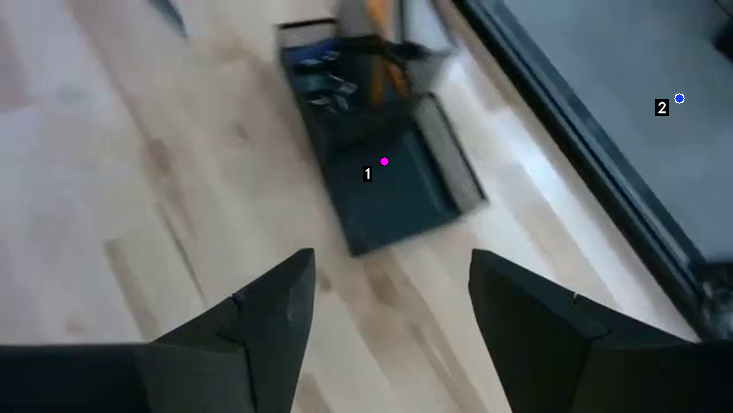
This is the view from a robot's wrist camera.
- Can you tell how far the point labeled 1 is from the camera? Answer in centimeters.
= 33.3
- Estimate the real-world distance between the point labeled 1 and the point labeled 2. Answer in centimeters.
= 198.7
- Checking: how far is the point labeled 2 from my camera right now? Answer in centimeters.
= 166.3
